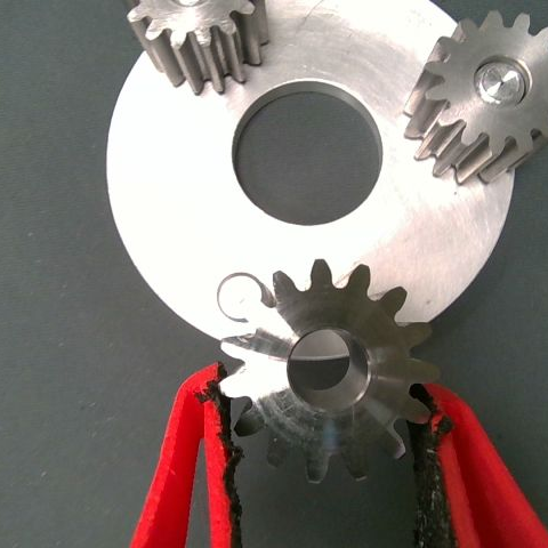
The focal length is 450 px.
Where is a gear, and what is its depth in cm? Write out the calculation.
Location: (488, 103)
Edges: (440, 38), (534, 152)
Size in pixels = √((534 - 440)² + (152 - 38)²) = 148 px
Real size ≈ 4.2 cm
Depth = focal length × real size / size in pixels = 450 × 4.2 / 148 = 12.8 cm
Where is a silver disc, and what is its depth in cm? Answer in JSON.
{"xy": [424, 231], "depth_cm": 14.8}
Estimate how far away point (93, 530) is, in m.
0.14
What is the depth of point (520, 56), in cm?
12.4
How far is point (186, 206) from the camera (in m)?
0.15
